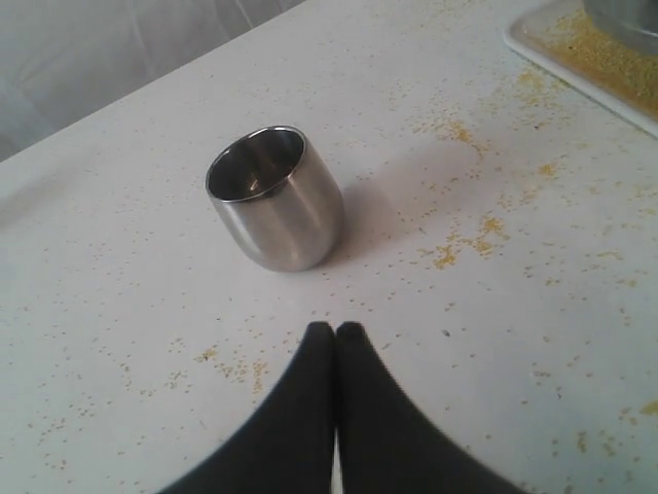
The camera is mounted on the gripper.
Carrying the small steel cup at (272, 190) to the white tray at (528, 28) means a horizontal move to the right in the frame.
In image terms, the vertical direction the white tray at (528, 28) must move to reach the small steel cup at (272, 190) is down.
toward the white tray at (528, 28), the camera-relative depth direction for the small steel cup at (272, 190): farther
